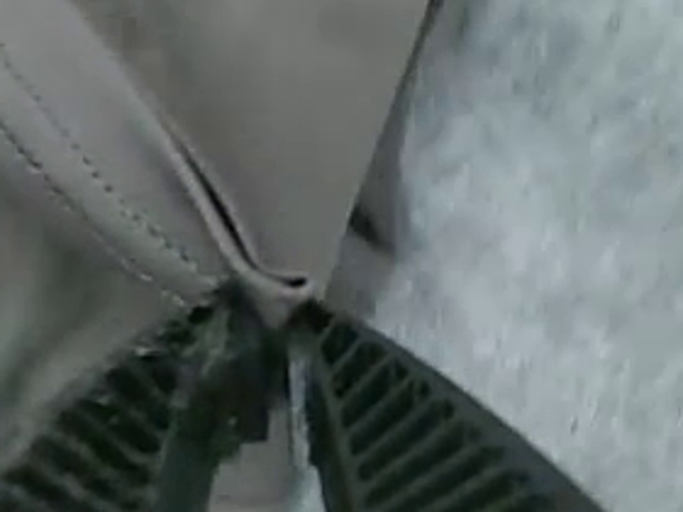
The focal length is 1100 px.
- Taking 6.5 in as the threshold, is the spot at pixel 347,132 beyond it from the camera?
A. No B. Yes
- B
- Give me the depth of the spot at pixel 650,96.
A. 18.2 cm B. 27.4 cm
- B
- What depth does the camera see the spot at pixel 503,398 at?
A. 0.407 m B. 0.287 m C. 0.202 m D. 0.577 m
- B
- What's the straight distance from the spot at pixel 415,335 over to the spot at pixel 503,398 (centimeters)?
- 2.9 cm
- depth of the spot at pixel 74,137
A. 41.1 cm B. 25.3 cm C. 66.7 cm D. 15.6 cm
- D
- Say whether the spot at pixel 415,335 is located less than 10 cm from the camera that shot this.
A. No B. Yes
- A
